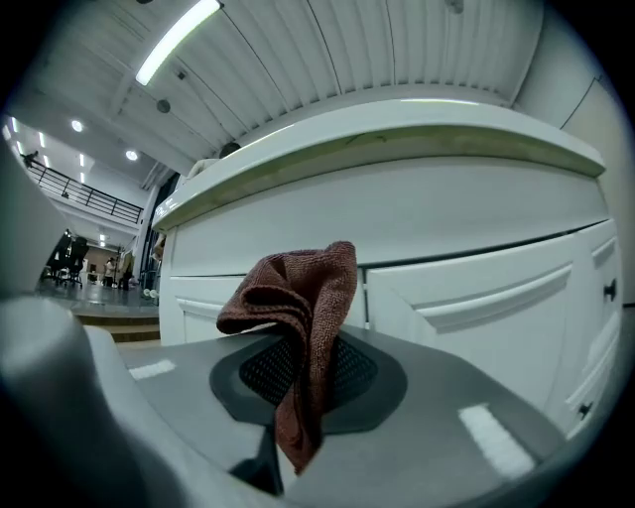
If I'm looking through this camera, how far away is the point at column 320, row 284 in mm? 90 mm
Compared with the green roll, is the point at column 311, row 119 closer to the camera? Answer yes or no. green roll not found
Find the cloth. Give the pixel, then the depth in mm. column 297, row 309, 87 mm
